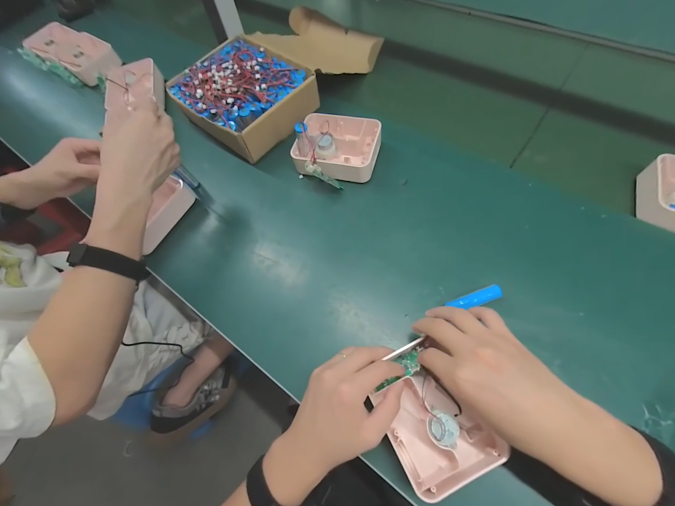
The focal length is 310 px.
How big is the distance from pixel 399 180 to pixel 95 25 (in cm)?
102.5

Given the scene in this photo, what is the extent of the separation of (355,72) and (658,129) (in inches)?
20.17

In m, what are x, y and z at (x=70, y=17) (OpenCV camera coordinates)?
(-0.728, -0.643, 0.834)

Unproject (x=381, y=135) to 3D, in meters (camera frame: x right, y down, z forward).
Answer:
(0.072, -0.193, 0.504)

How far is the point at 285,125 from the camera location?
1.726ft

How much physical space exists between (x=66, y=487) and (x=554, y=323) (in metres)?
1.219

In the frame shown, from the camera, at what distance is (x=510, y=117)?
521mm

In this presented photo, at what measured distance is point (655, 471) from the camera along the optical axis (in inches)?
8.37

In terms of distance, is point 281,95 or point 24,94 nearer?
point 281,95

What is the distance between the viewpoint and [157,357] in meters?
0.601

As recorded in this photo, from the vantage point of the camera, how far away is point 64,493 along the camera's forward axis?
81.9 cm

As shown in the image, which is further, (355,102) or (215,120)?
(355,102)

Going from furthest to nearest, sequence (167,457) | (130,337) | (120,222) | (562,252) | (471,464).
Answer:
(167,457)
(130,337)
(562,252)
(120,222)
(471,464)

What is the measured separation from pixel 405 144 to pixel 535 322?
320 mm

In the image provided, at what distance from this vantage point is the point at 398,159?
49.2 cm

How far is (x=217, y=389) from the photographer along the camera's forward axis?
856 millimetres

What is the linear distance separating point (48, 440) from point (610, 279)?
1.286 metres

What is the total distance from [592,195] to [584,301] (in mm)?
166

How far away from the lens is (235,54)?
0.543 m

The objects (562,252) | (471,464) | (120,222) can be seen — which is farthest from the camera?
(562,252)

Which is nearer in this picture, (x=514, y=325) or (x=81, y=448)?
(x=514, y=325)

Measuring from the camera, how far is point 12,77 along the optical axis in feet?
3.069

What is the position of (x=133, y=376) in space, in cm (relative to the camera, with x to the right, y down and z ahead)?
(-37.6, 22.7, 56.2)
